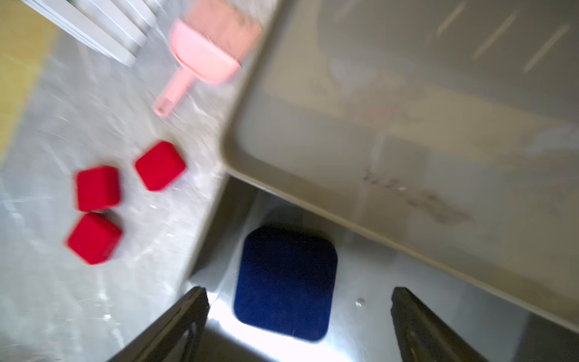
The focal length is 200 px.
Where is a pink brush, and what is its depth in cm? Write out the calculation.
Pixel: (216, 35)
Edge pixels: (170, 43), (225, 80)
Apparent size = sqrt((225 - 170)^2 + (80 - 43)^2) = 66 px
Real size: about 11.1 cm
Depth = focal length * real size / apparent size = 200 * 11.1 / 66 = 33.6 cm
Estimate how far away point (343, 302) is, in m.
0.137
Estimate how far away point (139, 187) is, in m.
0.320
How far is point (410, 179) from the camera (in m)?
0.083
